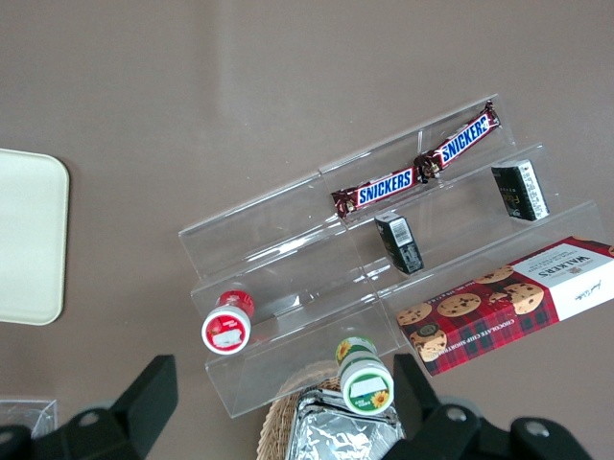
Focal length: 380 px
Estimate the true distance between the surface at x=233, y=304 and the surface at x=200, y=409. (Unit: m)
The distance is about 0.272 meters.

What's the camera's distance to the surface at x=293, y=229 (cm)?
57.4 centimeters from the camera.

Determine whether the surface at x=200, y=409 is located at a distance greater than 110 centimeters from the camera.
Nope.

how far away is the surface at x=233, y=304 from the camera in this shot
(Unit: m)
0.438 meters from the camera.

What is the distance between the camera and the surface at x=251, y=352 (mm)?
Roughly 472 millimeters.

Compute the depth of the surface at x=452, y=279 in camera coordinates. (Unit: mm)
Somewhere near 441 millimeters.

